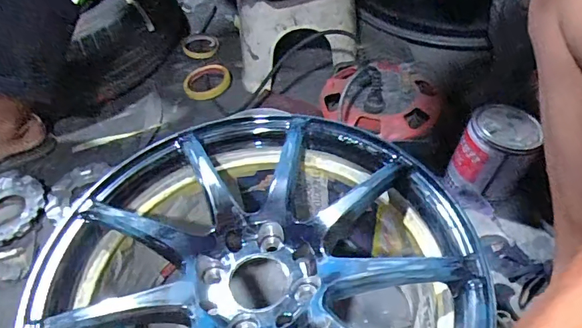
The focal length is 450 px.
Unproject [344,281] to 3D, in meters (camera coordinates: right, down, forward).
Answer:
(0.051, 0.112, 0.426)

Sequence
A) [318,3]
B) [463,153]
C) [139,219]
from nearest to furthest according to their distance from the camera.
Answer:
[139,219] < [463,153] < [318,3]

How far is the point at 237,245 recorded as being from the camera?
0.483 metres

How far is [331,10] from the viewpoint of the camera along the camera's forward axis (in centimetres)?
78.6

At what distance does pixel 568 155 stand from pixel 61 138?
777 mm

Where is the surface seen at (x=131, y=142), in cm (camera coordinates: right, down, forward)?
(-28.9, -3.8, 81.3)

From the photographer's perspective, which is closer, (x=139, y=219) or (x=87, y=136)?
(x=139, y=219)

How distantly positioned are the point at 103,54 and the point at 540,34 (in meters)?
0.666

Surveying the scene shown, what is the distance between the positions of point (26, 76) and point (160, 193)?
0.379 meters

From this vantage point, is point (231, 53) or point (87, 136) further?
point (231, 53)

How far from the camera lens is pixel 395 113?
0.733m

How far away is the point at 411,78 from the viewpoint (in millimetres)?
775

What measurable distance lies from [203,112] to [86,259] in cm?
43.4

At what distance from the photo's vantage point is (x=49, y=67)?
751mm

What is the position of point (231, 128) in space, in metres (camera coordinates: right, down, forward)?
(-0.075, -0.044, 0.567)

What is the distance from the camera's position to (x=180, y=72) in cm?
89.0

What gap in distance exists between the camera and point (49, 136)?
0.791 meters

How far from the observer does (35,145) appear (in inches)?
30.51

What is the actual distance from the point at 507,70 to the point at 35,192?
799mm

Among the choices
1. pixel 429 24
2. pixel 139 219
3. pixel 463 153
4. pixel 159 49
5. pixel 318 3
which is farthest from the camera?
pixel 429 24

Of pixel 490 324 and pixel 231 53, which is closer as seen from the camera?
pixel 490 324

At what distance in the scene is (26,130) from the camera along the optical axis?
76.3 cm

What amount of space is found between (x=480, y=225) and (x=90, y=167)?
0.624m
